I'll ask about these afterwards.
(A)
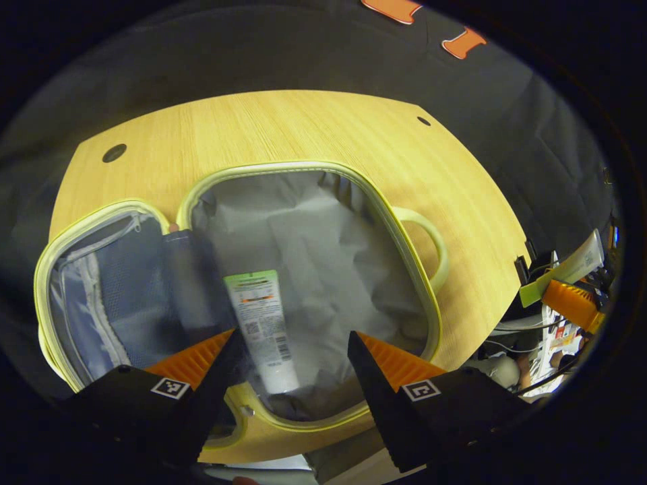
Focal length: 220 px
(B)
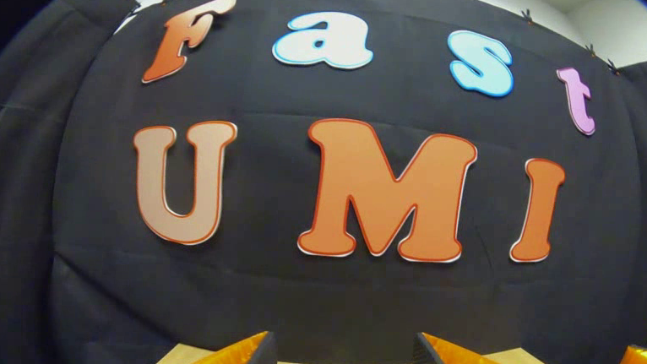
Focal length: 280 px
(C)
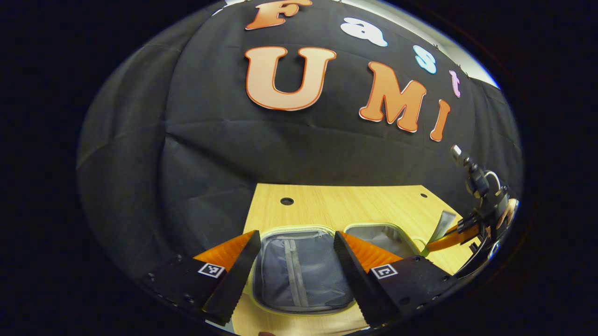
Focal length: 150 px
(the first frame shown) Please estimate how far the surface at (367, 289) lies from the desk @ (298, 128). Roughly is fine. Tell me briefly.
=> 360 millimetres or so.
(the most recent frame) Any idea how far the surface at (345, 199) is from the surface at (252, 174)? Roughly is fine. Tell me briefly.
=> ~459 millimetres
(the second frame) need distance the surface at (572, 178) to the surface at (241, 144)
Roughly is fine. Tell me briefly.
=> Around 735 millimetres.
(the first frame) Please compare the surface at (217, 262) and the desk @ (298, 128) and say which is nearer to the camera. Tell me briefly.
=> The nearer one is the surface at (217, 262).
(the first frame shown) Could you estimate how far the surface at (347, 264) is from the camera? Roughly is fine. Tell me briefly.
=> That's 277 millimetres.
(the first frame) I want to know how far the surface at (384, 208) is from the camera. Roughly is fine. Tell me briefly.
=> I'd say 249 millimetres.
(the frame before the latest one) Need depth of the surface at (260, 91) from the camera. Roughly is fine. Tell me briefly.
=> 508 millimetres.
